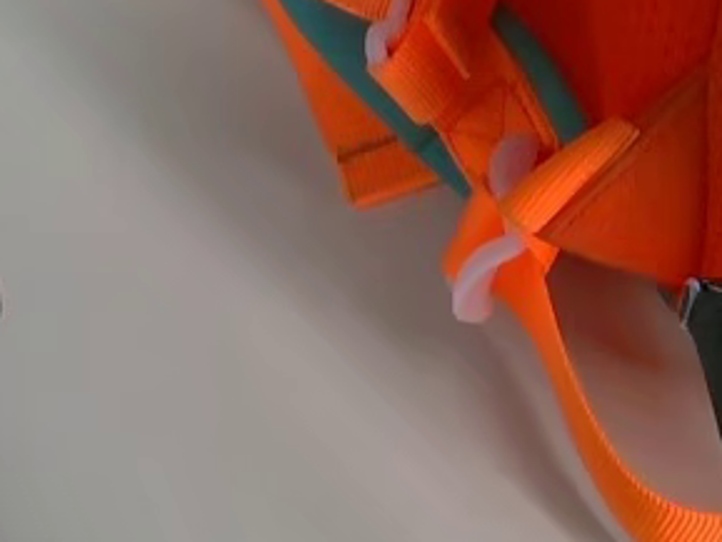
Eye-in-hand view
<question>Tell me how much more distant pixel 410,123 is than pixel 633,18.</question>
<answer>46 mm.</answer>
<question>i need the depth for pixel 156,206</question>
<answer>208 mm.</answer>
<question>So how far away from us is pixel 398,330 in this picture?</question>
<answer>188 mm.</answer>
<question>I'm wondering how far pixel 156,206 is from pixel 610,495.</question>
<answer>110 mm.</answer>
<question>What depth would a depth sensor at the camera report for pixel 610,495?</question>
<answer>152 mm.</answer>
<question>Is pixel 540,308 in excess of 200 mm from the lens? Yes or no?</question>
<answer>No.</answer>
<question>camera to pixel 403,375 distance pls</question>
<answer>183 mm.</answer>
